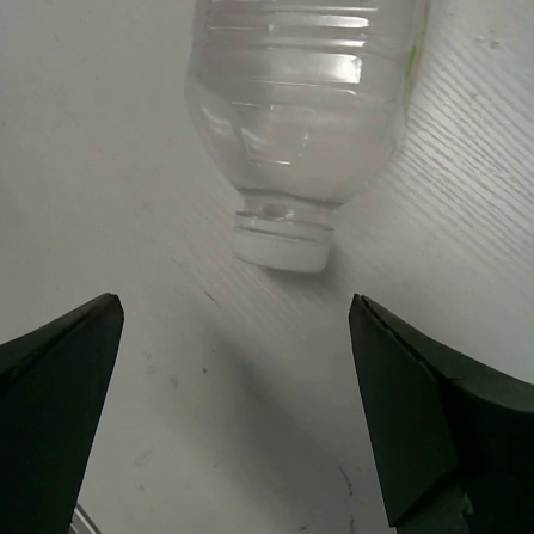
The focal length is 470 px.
The bottle, left of the hand or right of it?
Right.
would 0.03 meters of forward travel leave the gripper short of the bottle
True or false?
True
